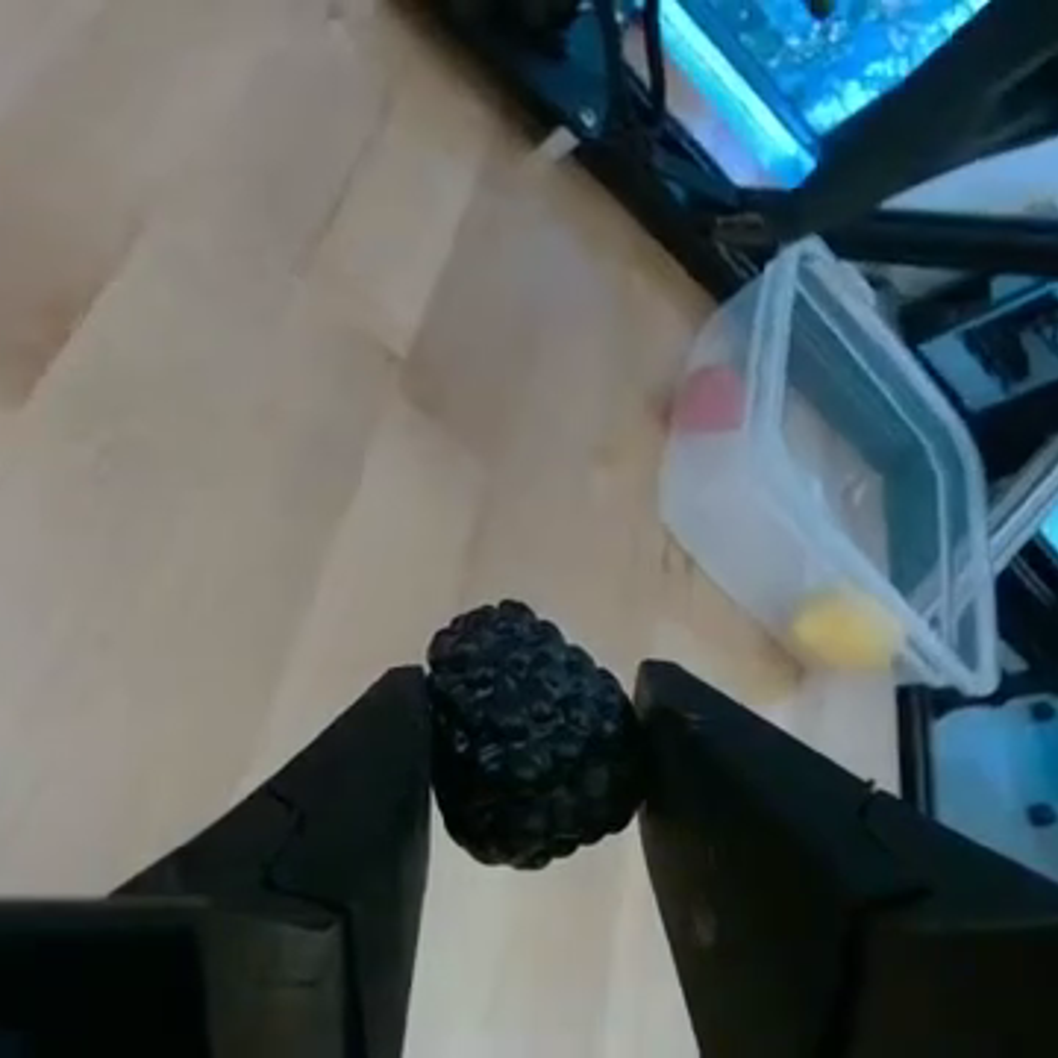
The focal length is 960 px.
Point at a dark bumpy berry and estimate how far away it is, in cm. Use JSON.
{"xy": [524, 736], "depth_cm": 9.3}
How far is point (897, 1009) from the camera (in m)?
0.054
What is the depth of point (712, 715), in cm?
8.8
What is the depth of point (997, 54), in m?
0.158
